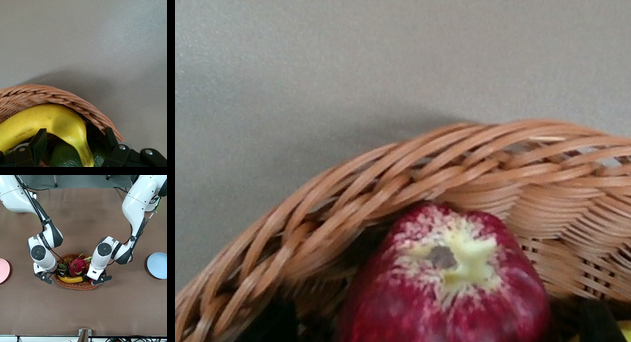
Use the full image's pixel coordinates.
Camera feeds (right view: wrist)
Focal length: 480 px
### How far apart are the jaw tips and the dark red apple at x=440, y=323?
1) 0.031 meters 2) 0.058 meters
2)

